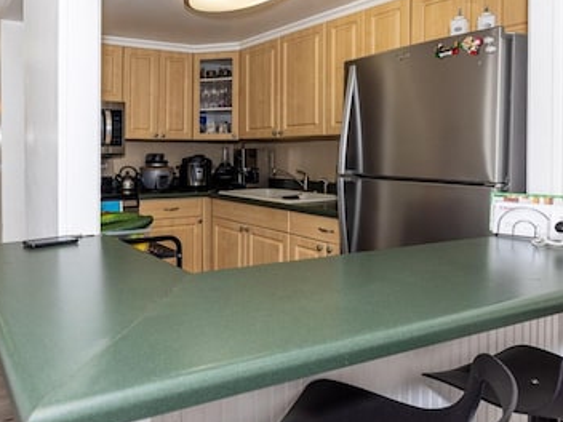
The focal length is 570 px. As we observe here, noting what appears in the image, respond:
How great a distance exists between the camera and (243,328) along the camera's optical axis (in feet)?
2.78

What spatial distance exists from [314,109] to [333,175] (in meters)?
0.66

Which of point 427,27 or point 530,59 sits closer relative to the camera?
point 530,59

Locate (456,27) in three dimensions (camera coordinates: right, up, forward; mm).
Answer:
(821, 870, 2816)

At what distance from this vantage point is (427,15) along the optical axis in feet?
10.2

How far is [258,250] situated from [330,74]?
4.15 feet

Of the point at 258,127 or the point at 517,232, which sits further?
the point at 258,127

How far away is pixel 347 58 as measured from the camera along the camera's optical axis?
358 cm

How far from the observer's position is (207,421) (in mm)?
1010

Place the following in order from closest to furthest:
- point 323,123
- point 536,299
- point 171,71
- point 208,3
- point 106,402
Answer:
point 106,402, point 536,299, point 208,3, point 323,123, point 171,71

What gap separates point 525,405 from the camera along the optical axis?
116 centimetres

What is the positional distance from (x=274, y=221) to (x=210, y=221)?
88 centimetres

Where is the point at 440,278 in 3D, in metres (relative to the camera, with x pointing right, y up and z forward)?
(0.33, -0.14, 1.24)

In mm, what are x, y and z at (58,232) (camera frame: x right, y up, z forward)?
(-735, -71, 1800)

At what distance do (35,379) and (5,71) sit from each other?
311 centimetres

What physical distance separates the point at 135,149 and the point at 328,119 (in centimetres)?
196

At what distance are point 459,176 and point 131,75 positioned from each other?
2948 millimetres

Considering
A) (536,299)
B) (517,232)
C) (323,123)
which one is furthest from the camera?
(323,123)

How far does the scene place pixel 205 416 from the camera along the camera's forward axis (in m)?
1.01

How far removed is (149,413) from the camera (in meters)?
0.63

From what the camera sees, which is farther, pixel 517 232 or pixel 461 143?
pixel 461 143

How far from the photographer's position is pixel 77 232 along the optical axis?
179 cm

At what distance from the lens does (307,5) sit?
361 centimetres
